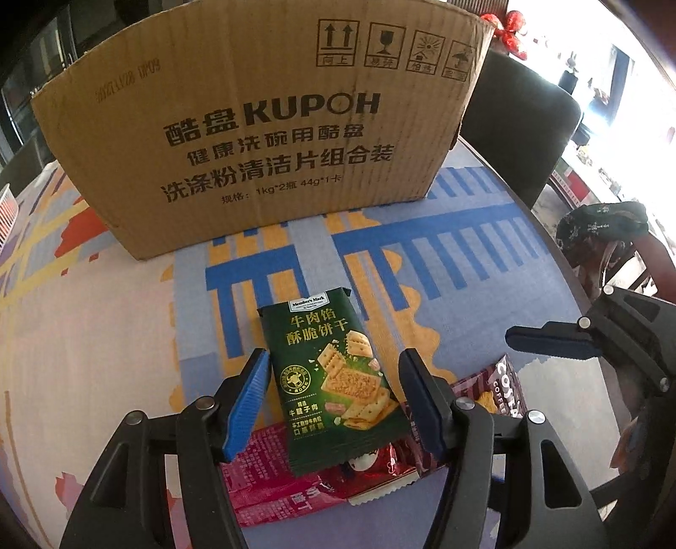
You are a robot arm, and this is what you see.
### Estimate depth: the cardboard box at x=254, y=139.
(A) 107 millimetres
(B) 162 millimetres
A

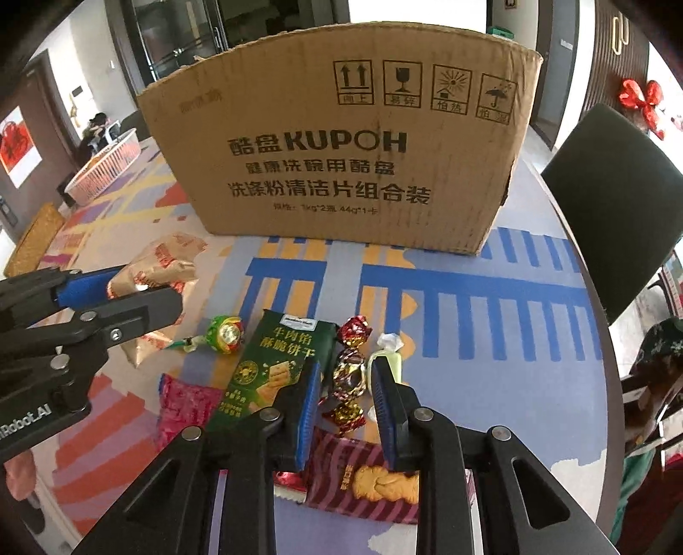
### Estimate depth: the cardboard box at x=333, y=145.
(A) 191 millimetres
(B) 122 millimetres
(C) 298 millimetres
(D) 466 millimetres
B

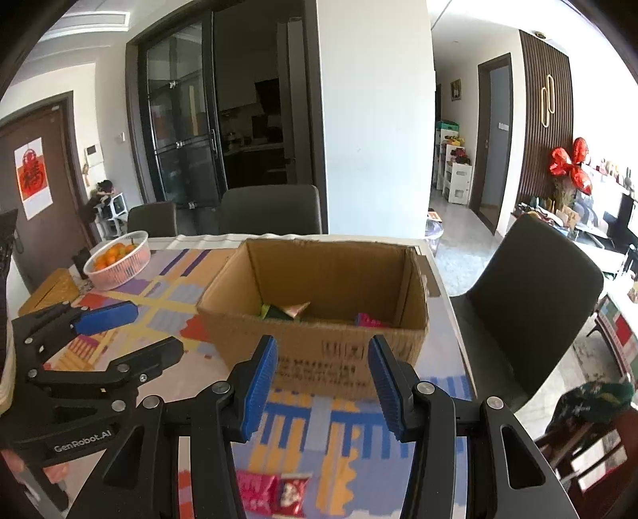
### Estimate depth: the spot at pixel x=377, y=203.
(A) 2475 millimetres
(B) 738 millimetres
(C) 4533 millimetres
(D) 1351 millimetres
D

